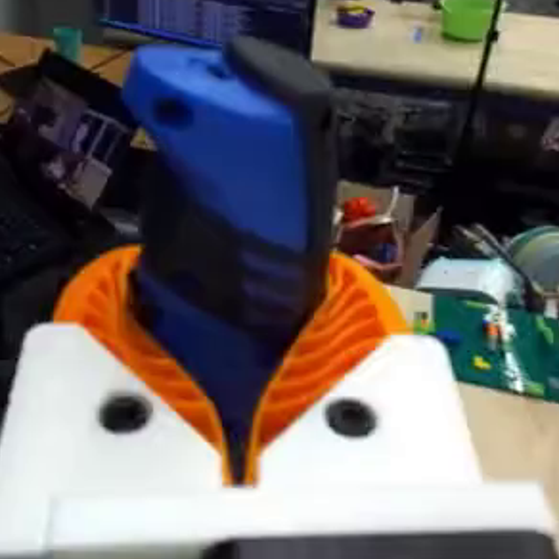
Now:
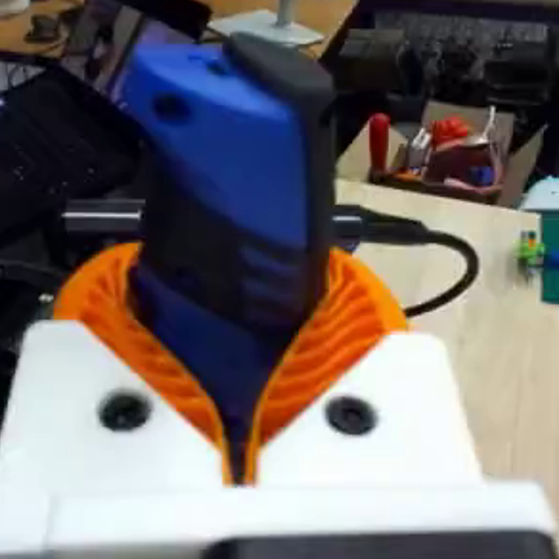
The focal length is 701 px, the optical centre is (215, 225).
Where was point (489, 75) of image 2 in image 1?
[398, 140]
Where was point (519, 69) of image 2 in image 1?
[424, 137]
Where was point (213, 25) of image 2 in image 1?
hidden
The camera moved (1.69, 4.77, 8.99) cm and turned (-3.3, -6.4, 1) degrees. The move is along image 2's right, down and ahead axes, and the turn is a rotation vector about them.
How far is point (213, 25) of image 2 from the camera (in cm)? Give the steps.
In image 1: hidden, so can't triangulate
Depth by eye ≈ 159.8 cm
